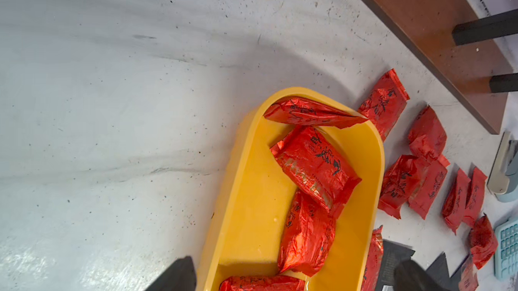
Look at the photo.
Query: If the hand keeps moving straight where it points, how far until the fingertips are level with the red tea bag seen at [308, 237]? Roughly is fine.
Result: ~14 centimetres
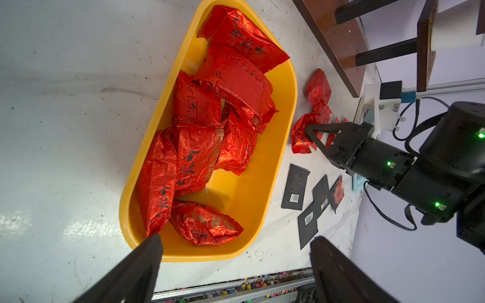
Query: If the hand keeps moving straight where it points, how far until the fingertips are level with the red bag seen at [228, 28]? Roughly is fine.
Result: ~16 centimetres
